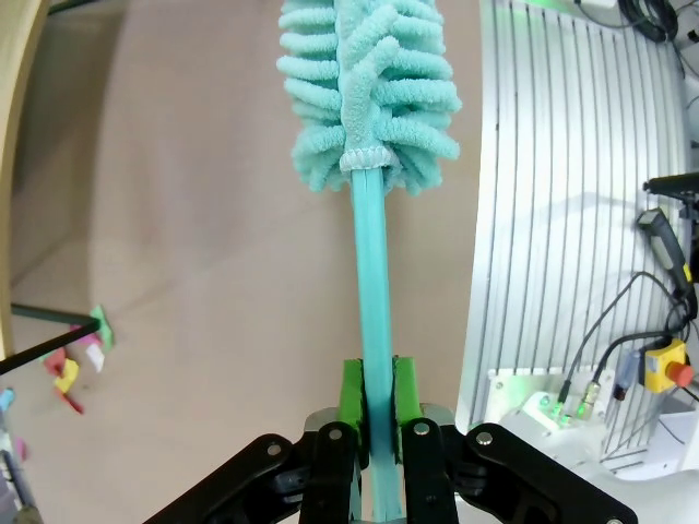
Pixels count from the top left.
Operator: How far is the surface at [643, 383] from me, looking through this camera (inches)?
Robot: 22.0 inches
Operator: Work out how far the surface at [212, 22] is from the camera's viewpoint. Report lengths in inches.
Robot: 13.9 inches
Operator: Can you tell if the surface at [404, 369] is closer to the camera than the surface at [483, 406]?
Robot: yep
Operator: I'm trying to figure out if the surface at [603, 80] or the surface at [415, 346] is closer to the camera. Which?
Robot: the surface at [415, 346]
